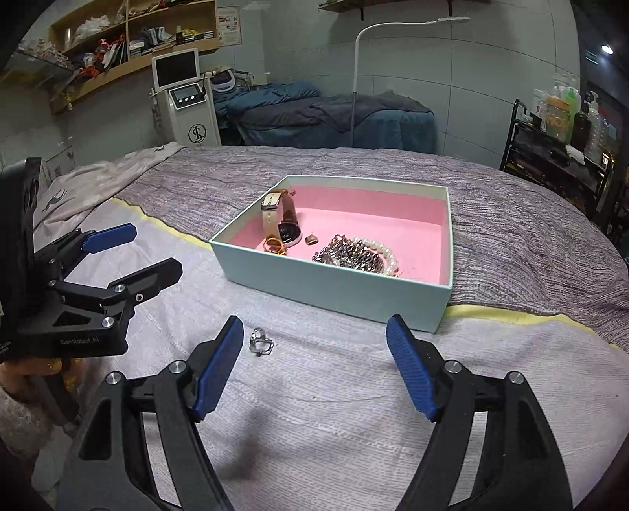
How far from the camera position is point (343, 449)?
102mm

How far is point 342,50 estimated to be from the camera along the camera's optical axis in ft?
4.52

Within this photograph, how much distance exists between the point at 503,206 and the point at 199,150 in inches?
31.86

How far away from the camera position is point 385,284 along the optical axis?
148mm

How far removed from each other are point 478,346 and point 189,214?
424mm

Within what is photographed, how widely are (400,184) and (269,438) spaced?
26.2 centimetres

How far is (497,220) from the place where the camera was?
0.811 ft

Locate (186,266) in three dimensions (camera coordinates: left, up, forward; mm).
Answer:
(153, -15, 262)

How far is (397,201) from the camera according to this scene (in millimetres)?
263

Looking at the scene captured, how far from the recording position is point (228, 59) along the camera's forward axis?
201.3 centimetres

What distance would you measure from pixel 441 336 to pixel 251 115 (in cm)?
173.1

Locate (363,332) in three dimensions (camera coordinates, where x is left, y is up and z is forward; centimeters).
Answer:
(-3.6, -5.8, 16.9)

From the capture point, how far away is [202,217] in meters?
0.36

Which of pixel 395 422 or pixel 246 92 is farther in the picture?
pixel 246 92

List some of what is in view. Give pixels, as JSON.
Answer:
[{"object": "small silver ring", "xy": [260, 342]}]

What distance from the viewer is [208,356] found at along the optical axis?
0.258 feet

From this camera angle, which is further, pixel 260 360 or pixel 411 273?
pixel 411 273
